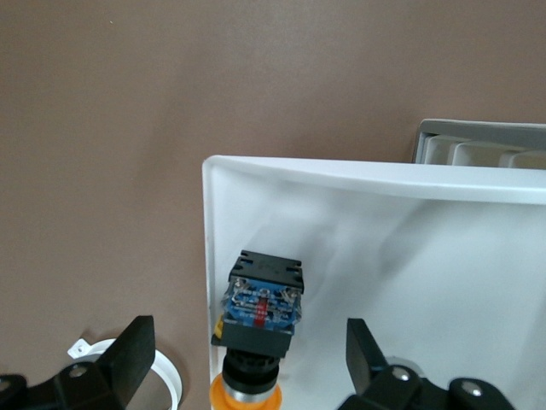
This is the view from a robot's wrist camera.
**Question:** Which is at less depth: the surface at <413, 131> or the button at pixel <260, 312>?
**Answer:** The button at pixel <260, 312> is closer.

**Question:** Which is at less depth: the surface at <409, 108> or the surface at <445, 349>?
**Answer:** The surface at <445, 349> is closer.

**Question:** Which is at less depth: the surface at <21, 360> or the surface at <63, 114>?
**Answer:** The surface at <63, 114> is closer.

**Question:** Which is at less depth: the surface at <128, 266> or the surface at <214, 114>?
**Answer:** The surface at <214, 114> is closer.

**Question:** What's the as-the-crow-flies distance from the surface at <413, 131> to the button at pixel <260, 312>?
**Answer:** roughly 11.3 in

